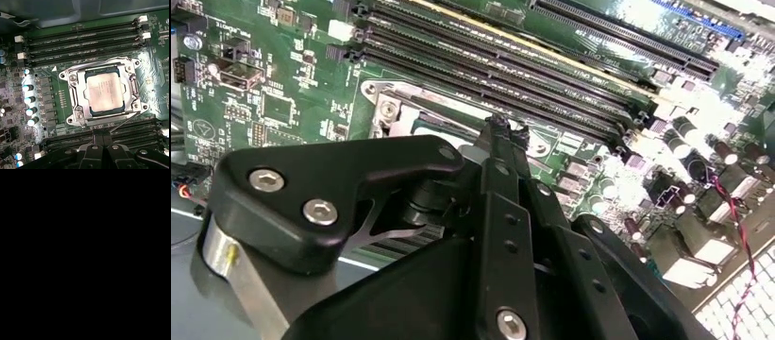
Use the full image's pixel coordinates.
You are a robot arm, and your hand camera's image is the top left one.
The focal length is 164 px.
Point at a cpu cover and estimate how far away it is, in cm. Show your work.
Position in the image: (105, 64)
Opposite edges: (70, 98), (137, 85)
Apparent size = sqrt((137 - 70)^2 + (98 - 85)^2) = 68 px
True size ≈ 8.2 cm
Distance from the camera = focal length * true size / apparent size = 164 * 8.2 / 68 = 19.8 cm
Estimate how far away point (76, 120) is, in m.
0.194
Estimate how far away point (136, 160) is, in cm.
10.3
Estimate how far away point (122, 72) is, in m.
0.198
